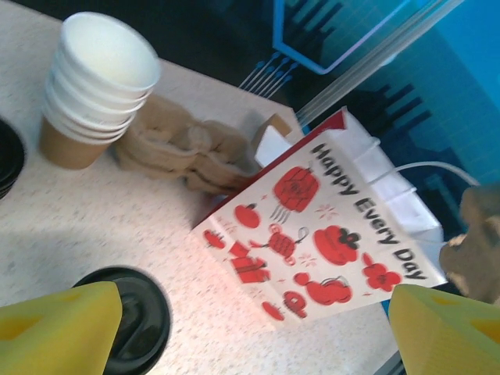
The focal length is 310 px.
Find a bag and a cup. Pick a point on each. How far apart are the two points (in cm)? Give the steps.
Bag: pixel (315, 240), depth ≈ 36.9 cm
Cup: pixel (110, 56), depth ≈ 29.0 cm
Difference in the image plane ≈ 28.5 cm
Depth difference = 36.9 − 29.0 = 7.9 cm
Distance = √(difference in the image plane² + depth difference²) = √(28.5² + 7.9²) = 29.6 cm
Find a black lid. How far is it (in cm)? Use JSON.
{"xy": [143, 333], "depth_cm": 23.4}
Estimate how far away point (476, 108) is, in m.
0.675
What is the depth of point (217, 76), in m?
0.726
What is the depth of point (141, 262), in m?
0.388
